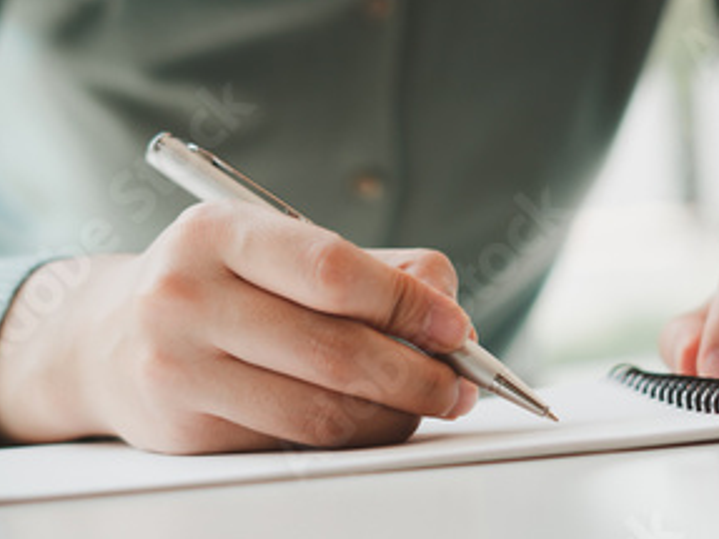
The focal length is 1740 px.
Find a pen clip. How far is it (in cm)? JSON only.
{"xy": [246, 181], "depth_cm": 46.2}
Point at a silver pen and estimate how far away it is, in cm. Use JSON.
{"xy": [246, 189], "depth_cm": 46.2}
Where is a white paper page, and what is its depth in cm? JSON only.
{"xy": [432, 447], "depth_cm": 43.4}
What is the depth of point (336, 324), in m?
0.430
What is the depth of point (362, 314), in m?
0.428
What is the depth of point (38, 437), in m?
0.506
